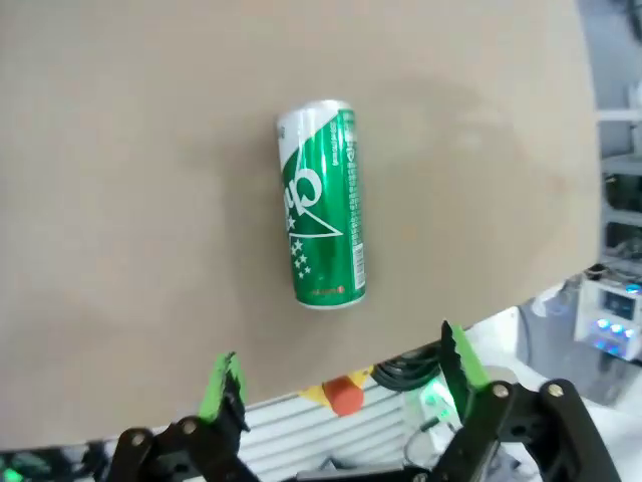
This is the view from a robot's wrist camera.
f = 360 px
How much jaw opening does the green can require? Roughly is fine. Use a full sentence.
The green can measures 5 cm across.
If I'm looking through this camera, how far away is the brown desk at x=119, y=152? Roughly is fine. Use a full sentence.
The brown desk appears at a camera distance of 21 cm.
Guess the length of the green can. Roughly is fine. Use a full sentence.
The physical length of the green can comes to roughly 13 cm.
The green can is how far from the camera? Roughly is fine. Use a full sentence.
In this image, the depth of the green can is roughly 22 cm.
